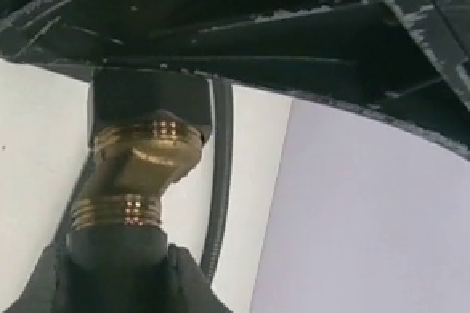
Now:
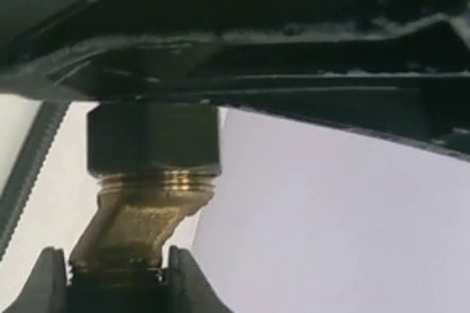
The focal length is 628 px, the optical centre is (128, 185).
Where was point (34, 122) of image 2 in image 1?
[87, 162]
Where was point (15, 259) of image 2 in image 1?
hidden
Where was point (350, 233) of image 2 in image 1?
[414, 283]
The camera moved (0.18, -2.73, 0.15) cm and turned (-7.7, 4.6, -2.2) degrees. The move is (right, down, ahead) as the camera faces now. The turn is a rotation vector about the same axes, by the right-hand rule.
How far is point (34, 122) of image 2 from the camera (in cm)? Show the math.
Match in image 1: (87, 162)
Lens distortion: small
With the camera's turn undone = (87, 162) rotated by (7.7, -4.6, 2.2) degrees = (38, 73)
Parallax in y = 73 - 122 = -49 px
Pixels from centre = 73 - 185 = -112 px
Depth = (focal length · move down - pixels from centre · move ahead) / parallax = (628 · (-2.73) - (-112) · 0.15) / (-49) = (-1714.44 - (-16.8)) / (-49) = -1697.64 / (-49) = 34.6 cm
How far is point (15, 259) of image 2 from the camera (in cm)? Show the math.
Match in image 1: hidden, so can't triangulate
Estimated depth ≈ 37.4 cm
